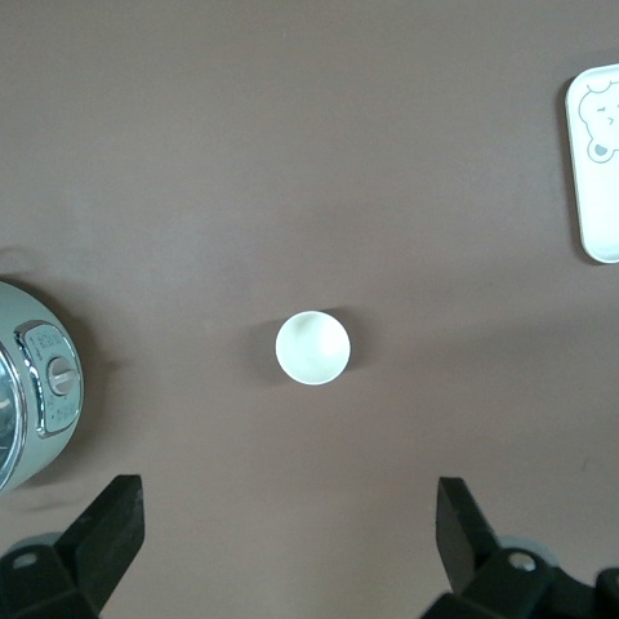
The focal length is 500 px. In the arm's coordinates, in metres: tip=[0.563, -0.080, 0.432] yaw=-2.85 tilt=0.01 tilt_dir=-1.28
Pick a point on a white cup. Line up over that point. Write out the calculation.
White cup: pixel (312, 347)
Spot straight below the gripper: (313, 340)
Error right in the image ≈ -0.001 m
Error up in the image ≈ -0.008 m
Image right, in the arm's axes = (cos(yaw), sin(yaw)) = (cos(-2.85), sin(-2.85)) = (-0.958, -0.287)
Image up, in the arm's axes = (-sin(yaw), cos(yaw)) = (0.287, -0.958)
Move = error right × image right + error up × image up = -0.001 × (-0.958, -0.287) + (-0.008) × (0.287, -0.958) = (-0.001, 0.008) m
Target = tip + move = (0.563, -0.080) + (-0.001, 0.008) = (0.562, -0.072) m
Length of the move = √((-0.001)² + 0.008²) = 0.008 m
Lined up already (within 0.02 m)? 0.008 < 0.02, so yes
